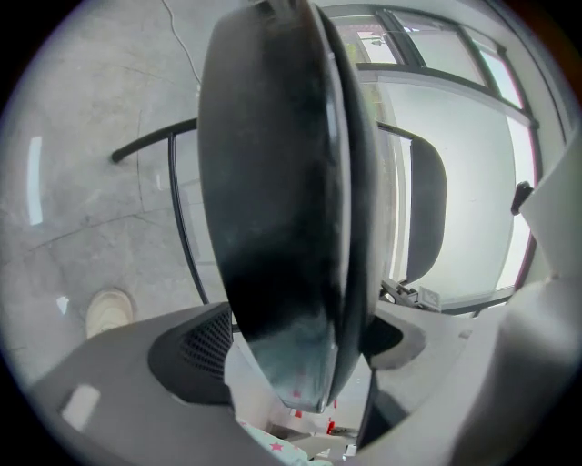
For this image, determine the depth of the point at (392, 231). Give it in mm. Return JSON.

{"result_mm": 803}

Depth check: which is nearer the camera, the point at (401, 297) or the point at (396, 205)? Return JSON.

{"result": "point at (401, 297)"}

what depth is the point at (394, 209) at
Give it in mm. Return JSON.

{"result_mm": 752}

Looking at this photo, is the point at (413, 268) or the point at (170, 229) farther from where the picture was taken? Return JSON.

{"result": "point at (170, 229)"}

